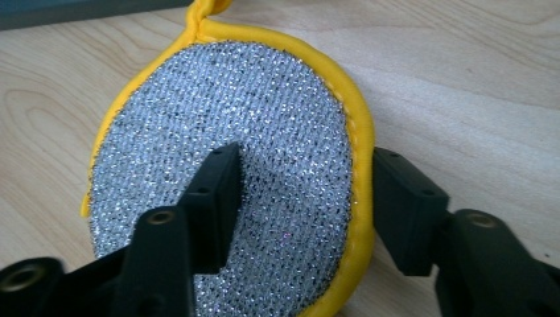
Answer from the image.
Prompt: closer one? the spot at pixel column 478, row 230 / the spot at pixel column 189, row 44
Response: spot at pixel column 478, row 230

Prompt: What's the distance to the scrubber at pixel column 225, row 172 from the camera position? In mm, please. No need to be exact.
Response: 76

Prompt: Given the spot at pixel column 56, row 21 and the spot at pixel column 301, row 299, return the one farther from the camera.
Response: spot at pixel column 56, row 21

Prompt: What is the depth value of the spot at pixel column 32, row 196? In mm, please. No need to be exact.
Response: 152

Prompt: Need depth of the spot at pixel column 221, row 139 from the camera. In mm, please. No need to be exact.
Response: 105

Prompt: Could you estimate how far the spot at pixel column 267, row 41 is from the camera? In mm, please. No need to be exact.
Response: 110

Prompt: What's the length of the vector from the spot at pixel column 56, row 21 to the scrubber at pixel column 225, row 172? In mm, please. No need to be exact.
Response: 165

